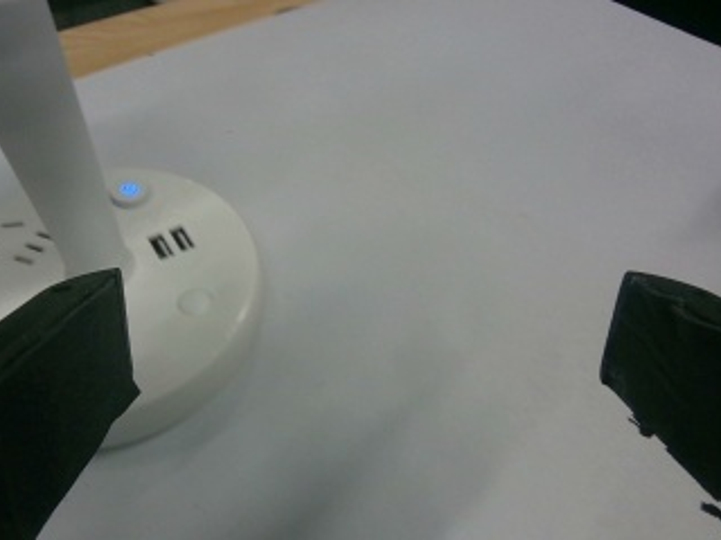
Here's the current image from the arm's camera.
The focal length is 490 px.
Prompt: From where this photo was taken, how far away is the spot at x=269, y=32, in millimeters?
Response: 349 mm.

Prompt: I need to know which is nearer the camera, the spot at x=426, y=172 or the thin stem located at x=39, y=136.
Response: The thin stem located at x=39, y=136.

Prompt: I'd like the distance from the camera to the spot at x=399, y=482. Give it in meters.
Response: 0.17 m.

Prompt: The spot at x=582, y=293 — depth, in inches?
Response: 10 in.

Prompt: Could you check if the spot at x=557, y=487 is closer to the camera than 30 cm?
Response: Yep.

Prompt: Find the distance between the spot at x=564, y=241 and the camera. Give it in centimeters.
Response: 26 cm.

